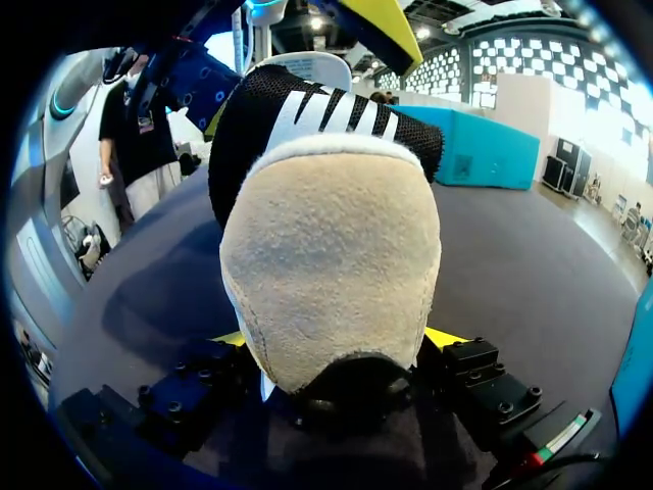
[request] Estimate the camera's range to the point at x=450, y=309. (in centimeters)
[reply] Depth: 14.3 centimeters.
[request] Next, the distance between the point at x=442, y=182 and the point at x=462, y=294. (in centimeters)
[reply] Around 26.5 centimeters, point to point.
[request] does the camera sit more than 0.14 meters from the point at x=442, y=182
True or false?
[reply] true
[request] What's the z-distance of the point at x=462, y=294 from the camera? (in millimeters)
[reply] Depth: 153 millimeters.
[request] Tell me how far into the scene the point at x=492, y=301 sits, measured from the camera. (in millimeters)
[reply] 143 millimeters, roughly.
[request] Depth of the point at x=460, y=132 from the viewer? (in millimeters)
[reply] I'd say 283 millimeters.
